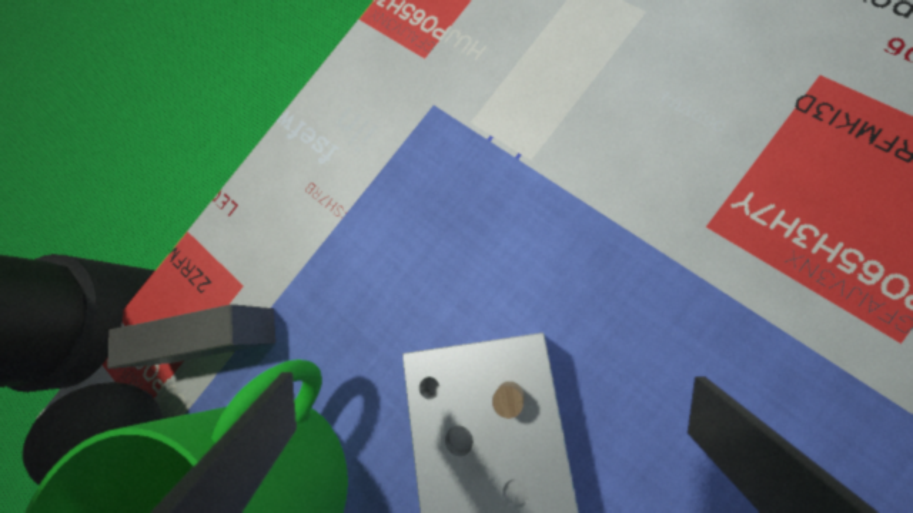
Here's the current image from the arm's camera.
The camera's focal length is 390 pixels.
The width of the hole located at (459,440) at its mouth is 12 mm.
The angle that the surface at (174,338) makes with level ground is 0 deg.
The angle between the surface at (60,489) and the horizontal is 89 deg.
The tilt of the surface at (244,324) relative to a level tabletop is 90 deg.
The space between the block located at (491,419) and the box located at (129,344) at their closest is 95 mm.
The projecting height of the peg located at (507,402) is 17 mm.
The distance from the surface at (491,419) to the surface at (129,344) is 203 mm.
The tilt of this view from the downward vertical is 16 deg.
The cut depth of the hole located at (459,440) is 9 mm.
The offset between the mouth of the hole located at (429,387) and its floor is 14 mm.
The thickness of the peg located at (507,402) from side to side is 12 mm.
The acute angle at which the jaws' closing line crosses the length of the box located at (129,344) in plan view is 10 deg.
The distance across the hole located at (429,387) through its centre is 10 mm.
